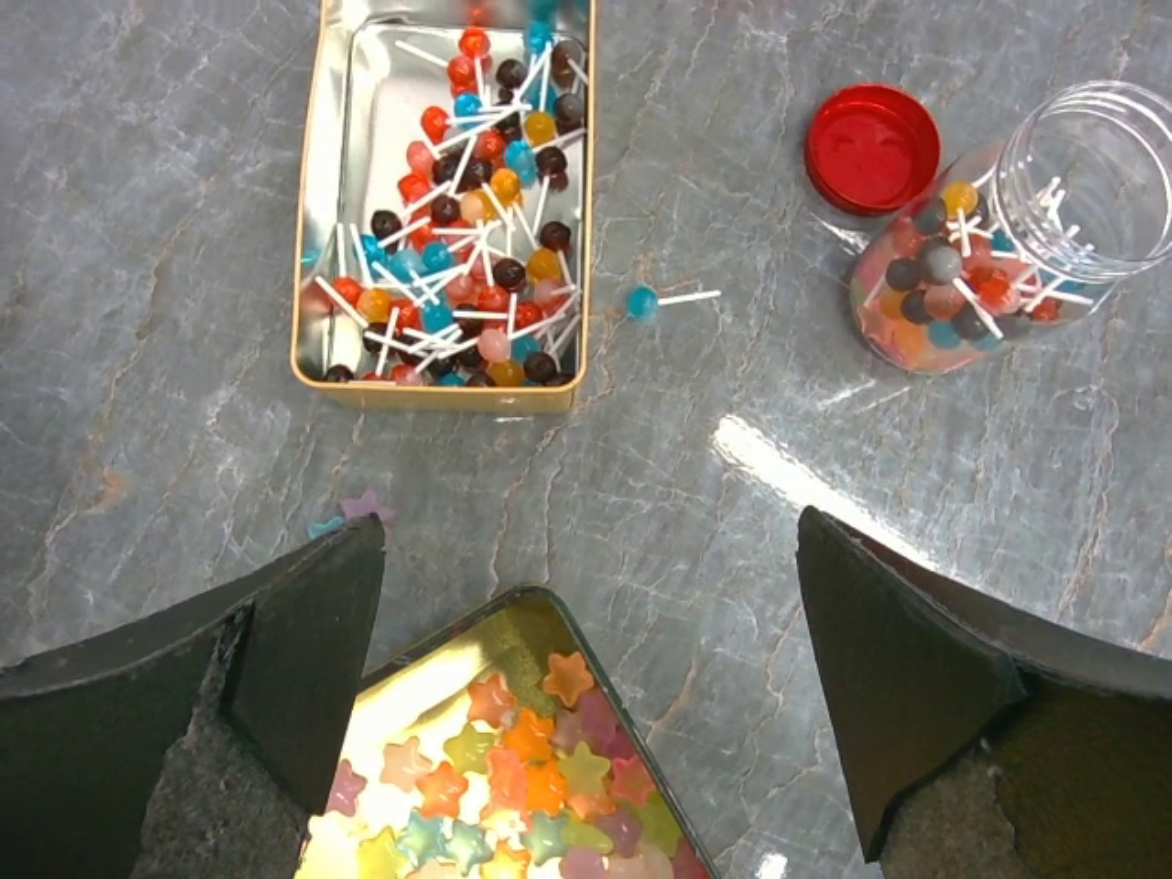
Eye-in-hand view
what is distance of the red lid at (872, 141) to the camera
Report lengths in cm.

35.4 cm.

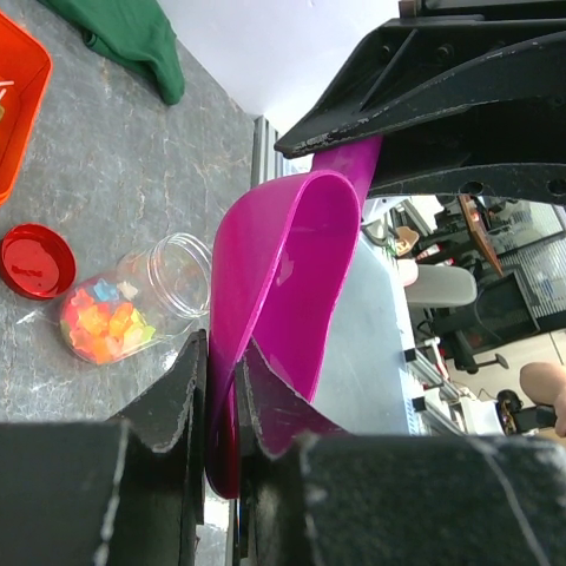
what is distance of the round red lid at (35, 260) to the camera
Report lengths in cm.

38.4 cm.

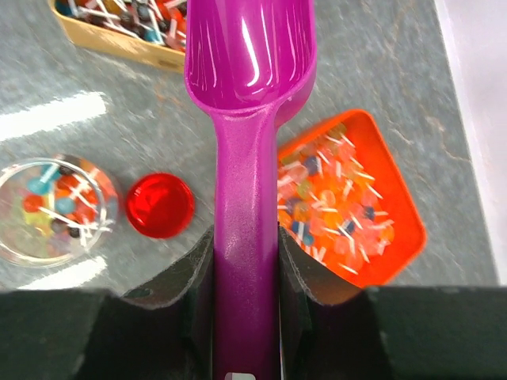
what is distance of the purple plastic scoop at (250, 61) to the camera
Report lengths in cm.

15.2 cm.

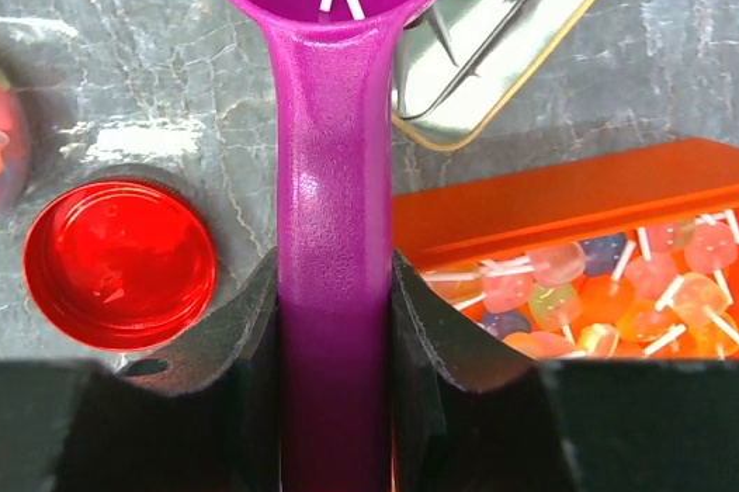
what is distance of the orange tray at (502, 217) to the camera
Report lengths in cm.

18.3 cm.

